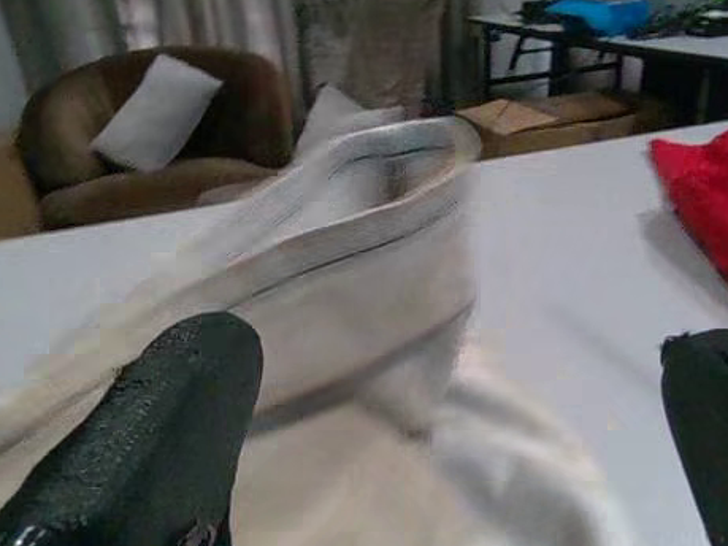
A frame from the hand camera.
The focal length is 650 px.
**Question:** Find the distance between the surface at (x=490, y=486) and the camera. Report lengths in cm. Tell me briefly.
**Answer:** Around 27.4 cm.

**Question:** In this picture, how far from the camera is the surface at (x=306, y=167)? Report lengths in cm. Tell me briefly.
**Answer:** Somewhere near 22.5 cm.

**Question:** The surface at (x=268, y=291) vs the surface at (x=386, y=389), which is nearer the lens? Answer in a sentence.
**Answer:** I'd say the surface at (x=268, y=291).

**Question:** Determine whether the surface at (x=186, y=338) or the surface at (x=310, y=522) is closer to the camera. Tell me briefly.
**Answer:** Closer: the surface at (x=186, y=338)

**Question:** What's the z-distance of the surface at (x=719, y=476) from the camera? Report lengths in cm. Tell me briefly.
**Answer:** 8.0 cm, roughly.

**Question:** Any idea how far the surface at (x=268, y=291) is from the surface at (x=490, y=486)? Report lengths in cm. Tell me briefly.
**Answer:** Looks like 14.7 cm.

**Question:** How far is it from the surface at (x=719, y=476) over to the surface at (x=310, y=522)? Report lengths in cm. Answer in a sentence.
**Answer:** I'd say 16.5 cm.

